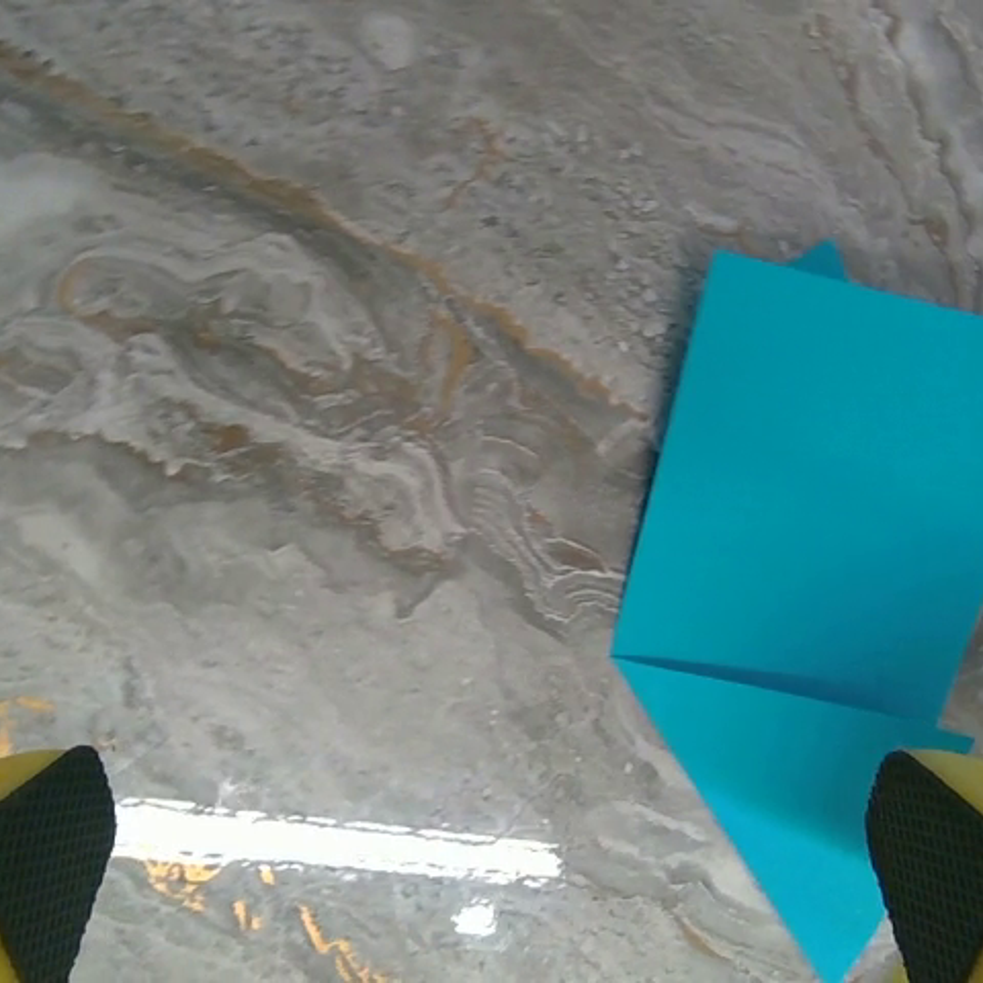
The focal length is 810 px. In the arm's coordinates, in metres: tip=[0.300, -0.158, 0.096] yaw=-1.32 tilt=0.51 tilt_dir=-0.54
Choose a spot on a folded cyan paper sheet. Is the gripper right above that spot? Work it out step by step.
Folded cyan paper sheet: pixel (836, 494)
Where the gripper would land: (344, 624)
Gap right in the picture: about 0.113 m
Gap up in the picture: about 0.025 m
Picture right, in the arm's axes = (cos(yaw), sin(yaw)) = (cos(-1.32), sin(-1.32)) = (0.248, -0.969)
Picture up, in the arm's axes = (-sin(yaw), cos(yaw)) = (0.969, 0.248)
Move = gap right * picture right + gap up * picture up = 0.113 * (0.248, -0.969) + 0.025 * (0.969, 0.248) = (0.052, -0.103) m
Target = tip + move = (0.300, -0.158) + (0.052, -0.103) = (0.352, -0.261) m
Length of the move = sqrt(0.052^2 + (-0.103)^2) = 0.115 m
Lined up (within 0.02 m)? 0.115 >= 0.02, so no
